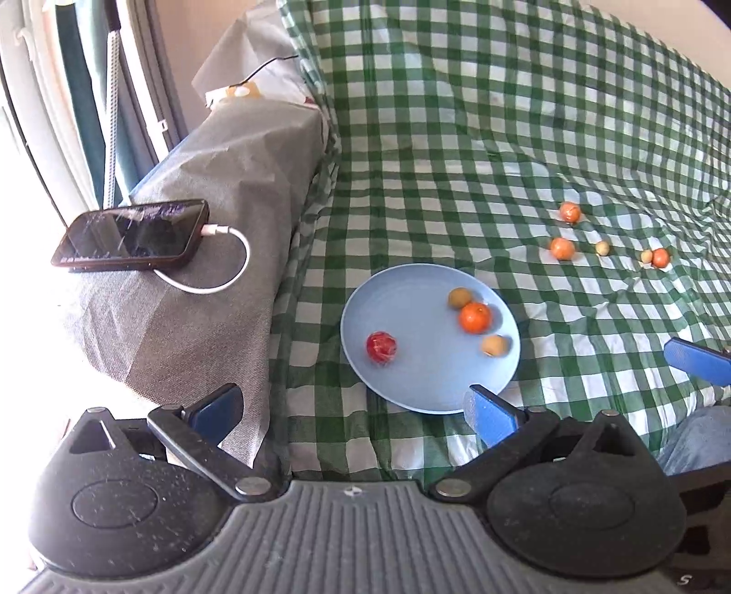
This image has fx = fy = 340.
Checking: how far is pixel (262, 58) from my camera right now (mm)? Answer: Approx. 549 mm.
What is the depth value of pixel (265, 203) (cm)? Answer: Approx. 35.5 cm.
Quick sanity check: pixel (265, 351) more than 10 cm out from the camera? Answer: Yep.
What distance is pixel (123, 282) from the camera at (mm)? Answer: Approx. 223 mm.
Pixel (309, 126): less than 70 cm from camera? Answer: Yep.
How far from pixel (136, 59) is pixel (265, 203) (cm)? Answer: Approx. 57.1 cm.
